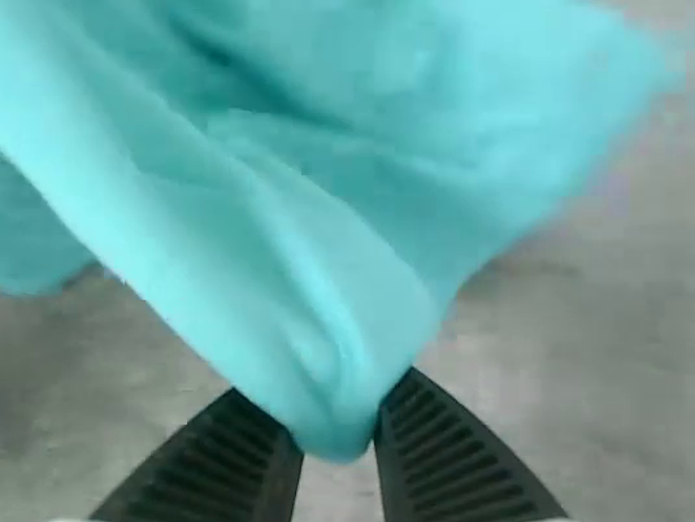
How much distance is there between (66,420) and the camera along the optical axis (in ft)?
0.831

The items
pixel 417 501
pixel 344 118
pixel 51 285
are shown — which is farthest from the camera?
pixel 51 285

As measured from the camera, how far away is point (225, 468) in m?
0.093

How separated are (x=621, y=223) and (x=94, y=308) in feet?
0.726

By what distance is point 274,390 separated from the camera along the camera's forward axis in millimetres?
111

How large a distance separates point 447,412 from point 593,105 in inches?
6.31

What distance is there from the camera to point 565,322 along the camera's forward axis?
0.254 metres

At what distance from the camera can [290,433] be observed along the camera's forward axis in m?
0.108

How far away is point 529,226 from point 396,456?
16.2 cm

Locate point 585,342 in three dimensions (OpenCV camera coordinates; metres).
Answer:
(0.106, 0.036, 0.256)

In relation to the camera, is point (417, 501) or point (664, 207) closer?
point (417, 501)

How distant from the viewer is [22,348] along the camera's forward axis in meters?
0.246

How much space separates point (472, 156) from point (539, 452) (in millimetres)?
143

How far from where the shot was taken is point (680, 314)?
0.836ft

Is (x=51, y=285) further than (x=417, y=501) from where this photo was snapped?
Yes

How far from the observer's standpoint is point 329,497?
266 mm

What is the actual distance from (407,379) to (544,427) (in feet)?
0.567

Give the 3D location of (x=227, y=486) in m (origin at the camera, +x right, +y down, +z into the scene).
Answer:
(-0.018, 0.034, 0.090)

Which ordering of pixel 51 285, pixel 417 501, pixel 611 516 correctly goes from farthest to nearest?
pixel 611 516 → pixel 51 285 → pixel 417 501

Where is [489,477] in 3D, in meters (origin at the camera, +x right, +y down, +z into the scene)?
(0.022, 0.033, 0.089)

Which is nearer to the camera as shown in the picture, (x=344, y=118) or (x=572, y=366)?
(x=344, y=118)

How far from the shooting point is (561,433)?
26.5cm
